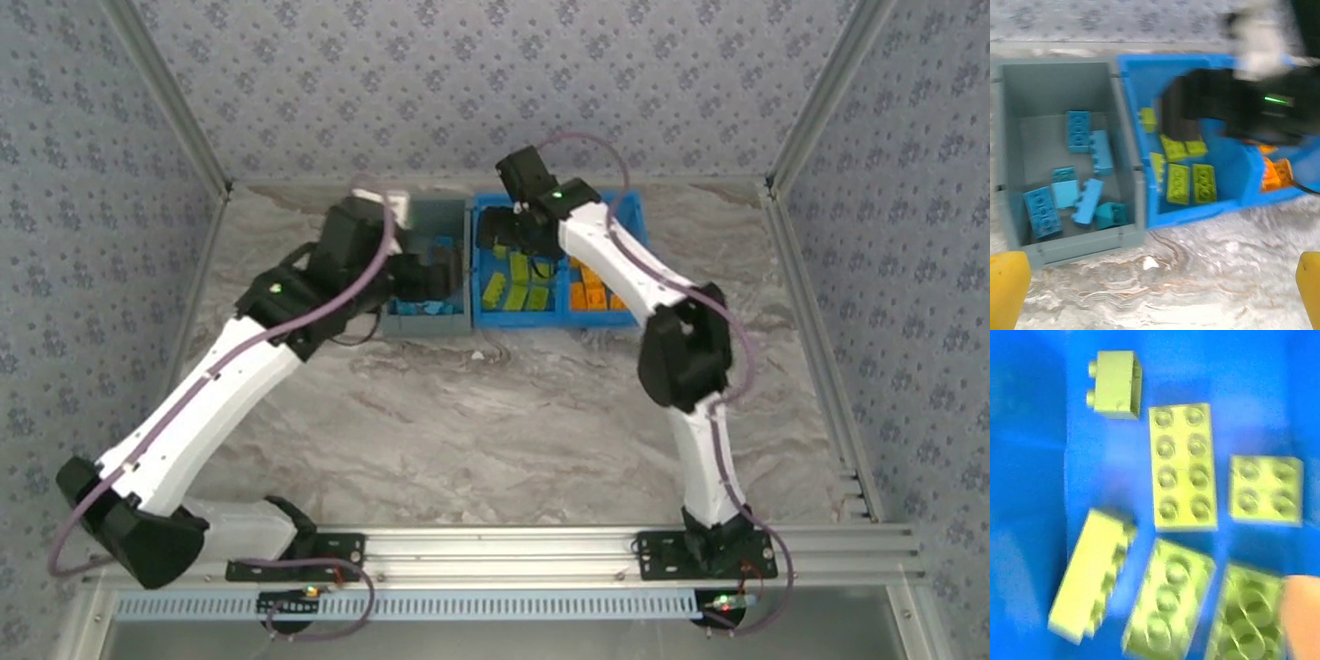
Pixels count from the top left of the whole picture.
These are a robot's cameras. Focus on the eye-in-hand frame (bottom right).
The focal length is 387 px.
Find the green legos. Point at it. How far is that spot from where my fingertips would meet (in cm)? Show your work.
Where the fingertips would meet: pixel (1105, 598), depth ≈ 9.3 cm
Green legos: pixel (1184, 466), depth ≈ 20.0 cm
Forward = object depth - fingertip depth = 20.0 - 9.3 = 10.7 cm
Right of the fingertips ≈ 4.2 cm
Down from the fingertips ≈ -2.8 cm
Total distance = sqrt(forward^2 + right^2 + down^2) = sqrt(10.7^2 + 4.2^2 + (-2.8)^2) = 11.8 cm
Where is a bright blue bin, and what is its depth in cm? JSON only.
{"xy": [1010, 413], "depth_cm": 16.9}
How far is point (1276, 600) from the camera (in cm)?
18.2
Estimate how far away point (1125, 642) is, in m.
0.208
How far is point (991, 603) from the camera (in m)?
0.151
